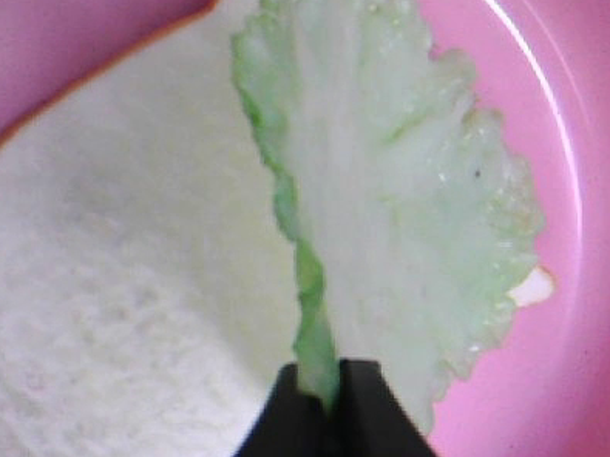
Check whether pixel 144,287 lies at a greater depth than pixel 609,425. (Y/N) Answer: N
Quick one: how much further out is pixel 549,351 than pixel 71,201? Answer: 54 millimeters
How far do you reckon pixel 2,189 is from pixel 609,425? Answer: 160 millimeters
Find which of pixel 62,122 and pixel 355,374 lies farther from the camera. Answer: pixel 62,122
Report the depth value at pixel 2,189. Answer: 154 millimeters
